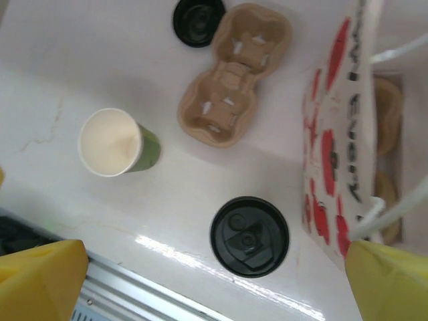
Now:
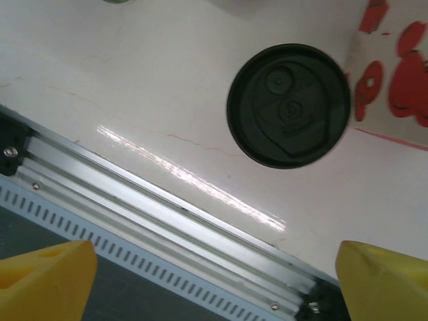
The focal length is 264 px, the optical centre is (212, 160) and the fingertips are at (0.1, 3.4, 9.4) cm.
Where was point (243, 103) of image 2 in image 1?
[217, 238]
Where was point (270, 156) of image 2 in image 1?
[238, 271]
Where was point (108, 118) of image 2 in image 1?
[141, 243]
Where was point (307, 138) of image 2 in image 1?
[261, 257]
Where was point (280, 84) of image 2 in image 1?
[239, 224]
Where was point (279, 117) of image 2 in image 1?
[241, 245]
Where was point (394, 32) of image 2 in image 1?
[308, 178]
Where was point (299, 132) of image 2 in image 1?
[255, 254]
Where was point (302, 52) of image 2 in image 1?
[249, 203]
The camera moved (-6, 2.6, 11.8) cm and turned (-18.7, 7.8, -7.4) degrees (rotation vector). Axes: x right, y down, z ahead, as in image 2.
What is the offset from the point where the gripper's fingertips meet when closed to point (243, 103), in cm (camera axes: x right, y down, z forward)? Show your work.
Same point in image 1: (217, 238)
Lens distortion: small
Without the rotation = (217, 238) rotated by (18.7, -7.8, 7.4) degrees = (177, 148)
Shift in x = 177 − 243 = -66 px
Pixels from centre = 177 − 212 = -35 px
Depth = (focal length × move right − pixels from centre × move ahead) ÷ shift = (264 × (-6) − (-35) × 11.8) ÷ (-66) = (-1584 − (-413)) ÷ (-66) = -1171 ÷ (-66) = 17.7 cm
Right of the camera = (x − centre x) × depth ÷ focal length = (243 − 212) × 17.7 ÷ 264 = 2.1 cm
Down from the camera = (y − centre y) × depth ÷ focal length = (103 − 160) × 17.7 ÷ 264 = -3.8 cm
Offset = (right, down, depth) − fingertips = (2.1, -3.8, 17.7) − (0.1, 3.4, 9.4) = (2.0, -7.2, 8.3) cm
Would closing now pinch that exact spot? no
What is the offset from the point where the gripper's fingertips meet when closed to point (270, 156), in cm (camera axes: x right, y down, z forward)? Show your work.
Same point in image 1: (238, 271)
Lens distortion: small
Without the rotation = (238, 271) rotated by (18.7, -7.8, 7.4) degrees = (193, 179)
Shift in x = 193 − 270 = -77 px
Pixels from centre = 193 − 212 = -19 px
Depth = (focal length × move right − pixels from centre × move ahead) ÷ shift = (264 × (-6) − (-19) × 11.8) ÷ (-77) = (-1584 − (-224.2)) ÷ (-77) = -1359.8 ÷ (-77) = 17.7 cm
Right of the camera = (x − centre x) × depth ÷ focal length = (270 − 212) × 17.7 ÷ 264 = 3.9 cm
Down from the camera = (y − centre y) × depth ÷ focal length = (156 − 160) × 17.7 ÷ 264 = -0.3 cm
Offset = (right, down, depth) − fingertips = (3.9, -0.3, 17.7) − (0.1, 3.4, 9.4) = (3.8, -3.7, 8.3) cm
Would closing now pinch that exact spot? no
